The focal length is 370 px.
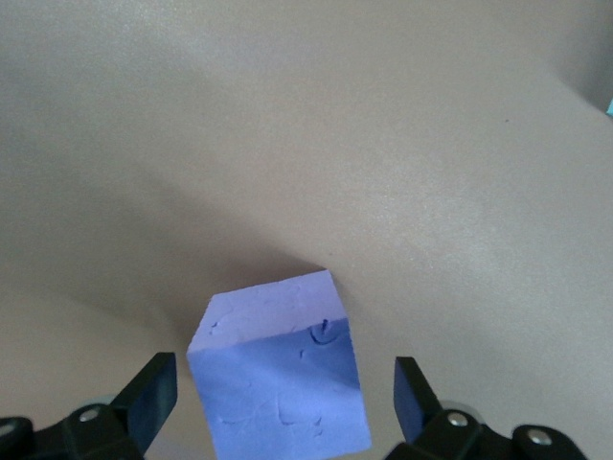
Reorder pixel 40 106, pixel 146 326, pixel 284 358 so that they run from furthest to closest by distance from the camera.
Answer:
pixel 146 326, pixel 40 106, pixel 284 358

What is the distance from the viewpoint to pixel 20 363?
18.6cm

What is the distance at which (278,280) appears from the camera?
19.0 centimetres

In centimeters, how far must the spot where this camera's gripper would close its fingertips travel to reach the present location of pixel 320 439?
3.2

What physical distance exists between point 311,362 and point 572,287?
0.544 feet

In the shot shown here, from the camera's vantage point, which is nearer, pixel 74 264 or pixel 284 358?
pixel 284 358

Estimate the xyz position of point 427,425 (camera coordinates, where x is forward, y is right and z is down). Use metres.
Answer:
(0.103, 0.033, 0.054)

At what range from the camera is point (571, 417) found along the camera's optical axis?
22.6cm

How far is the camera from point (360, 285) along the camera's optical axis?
0.640 feet

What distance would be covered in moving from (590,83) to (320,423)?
20.7cm

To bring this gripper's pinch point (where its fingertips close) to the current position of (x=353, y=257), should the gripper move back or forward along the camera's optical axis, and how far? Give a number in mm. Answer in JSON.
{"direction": "forward", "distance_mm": 27}

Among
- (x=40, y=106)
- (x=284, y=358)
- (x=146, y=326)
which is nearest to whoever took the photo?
(x=284, y=358)

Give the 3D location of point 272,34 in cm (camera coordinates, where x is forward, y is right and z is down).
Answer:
(16.7, -1.7, -9.0)

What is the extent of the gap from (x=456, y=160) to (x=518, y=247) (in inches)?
2.39

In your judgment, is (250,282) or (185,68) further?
(250,282)

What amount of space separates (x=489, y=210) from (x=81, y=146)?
0.202 meters

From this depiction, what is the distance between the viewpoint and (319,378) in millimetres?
135

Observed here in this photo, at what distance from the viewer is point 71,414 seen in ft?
0.344

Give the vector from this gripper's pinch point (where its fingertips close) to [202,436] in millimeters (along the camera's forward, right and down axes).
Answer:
(40, -49, 50)

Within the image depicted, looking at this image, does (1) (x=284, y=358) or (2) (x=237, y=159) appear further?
(2) (x=237, y=159)

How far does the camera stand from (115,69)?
164mm

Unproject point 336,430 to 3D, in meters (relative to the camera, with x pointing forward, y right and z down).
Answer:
(0.141, 0.010, 0.075)

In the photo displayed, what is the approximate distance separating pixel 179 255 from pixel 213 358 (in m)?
0.069

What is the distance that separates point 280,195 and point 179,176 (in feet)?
0.158

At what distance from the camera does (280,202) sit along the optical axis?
18.3 cm

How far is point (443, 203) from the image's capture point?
0.191 metres

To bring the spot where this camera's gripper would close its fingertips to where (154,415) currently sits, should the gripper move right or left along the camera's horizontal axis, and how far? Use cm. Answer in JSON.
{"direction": "left", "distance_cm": 4.4}
